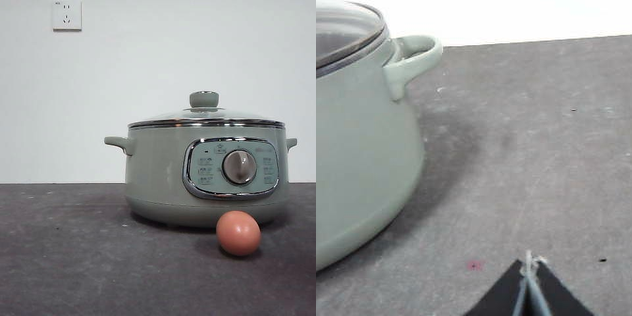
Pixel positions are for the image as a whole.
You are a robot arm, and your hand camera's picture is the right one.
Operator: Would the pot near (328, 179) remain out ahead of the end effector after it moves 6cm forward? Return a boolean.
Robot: True
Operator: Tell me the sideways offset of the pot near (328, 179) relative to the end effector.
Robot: Left 4.7in.
